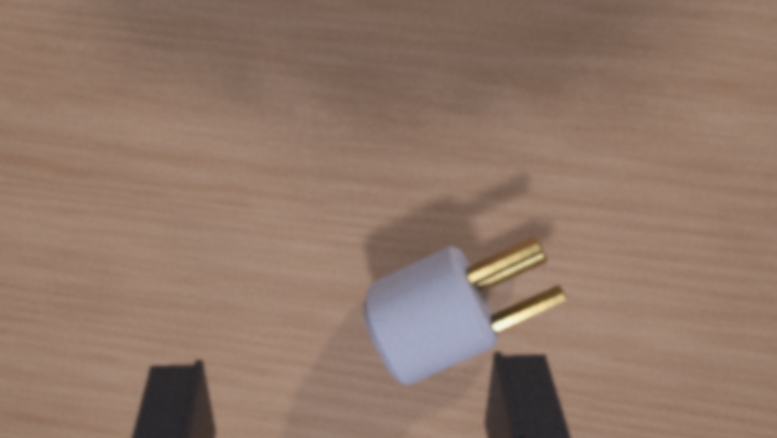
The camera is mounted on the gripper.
Input: How far is the charger @ <445, 309> laterally from where the fingertips are?
Output: Right by 21 mm
Input: how much to nudge the hand left or right for the spot at <166, 305>
Output: Left by 47 mm
Input: Check whether the end effector's approach axis comes within 46 mm of the spot at <435, 143>.
Output: Yes
Input: tcp to the charger @ <445, 309> along the approach axis, how far
Output: Roughly 41 mm
